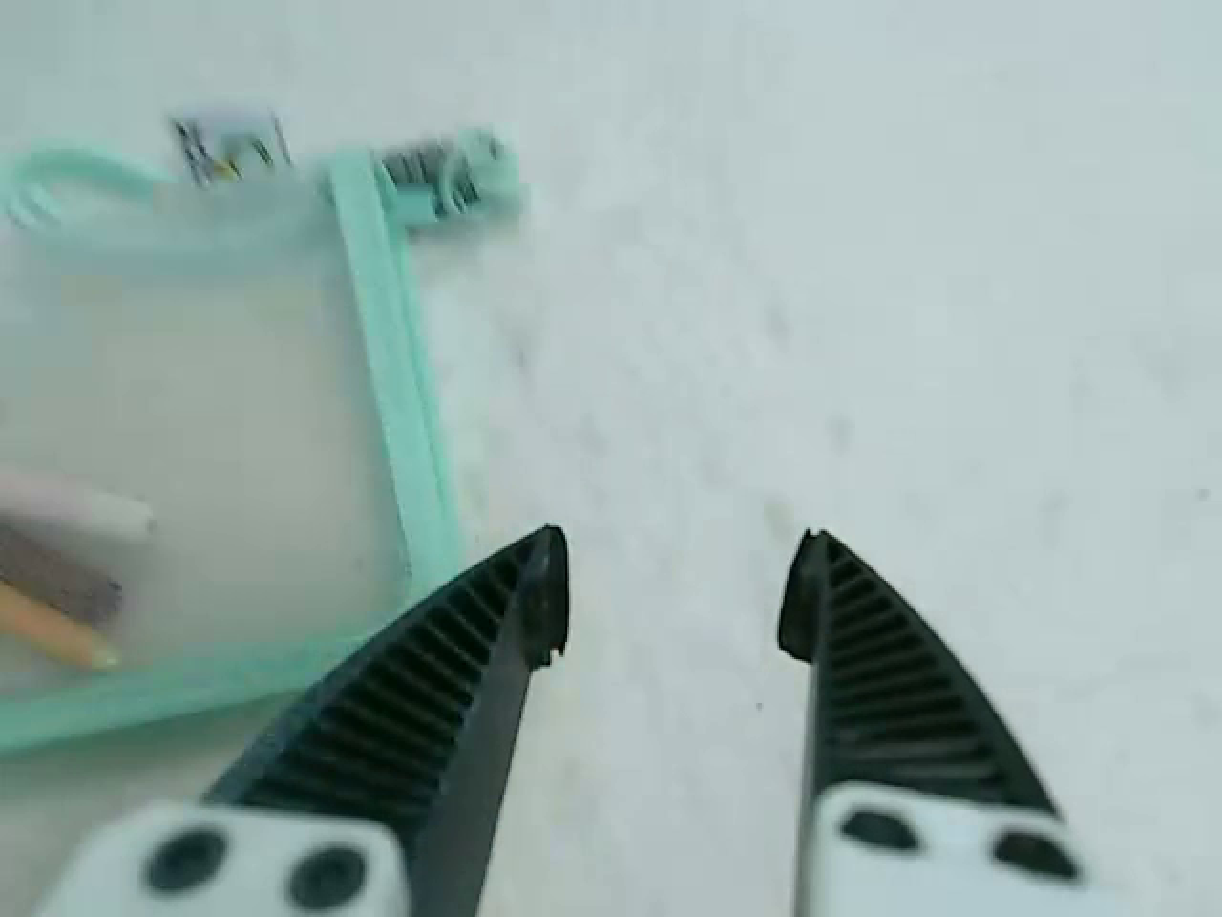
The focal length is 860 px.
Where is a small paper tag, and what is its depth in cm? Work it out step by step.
Location: (226, 132)
Opposite edges: (181, 150), (281, 138)
Size in the image = √((281 − 181)² + (150 − 138)²) = 101 px
Real size ≈ 3.0 cm
Depth = focal length × real size ÷ size in the image = 860 × 3.0 ÷ 101 = 25.5 cm
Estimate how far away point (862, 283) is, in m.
0.227
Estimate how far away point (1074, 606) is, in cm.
20.5
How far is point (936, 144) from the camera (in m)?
0.234
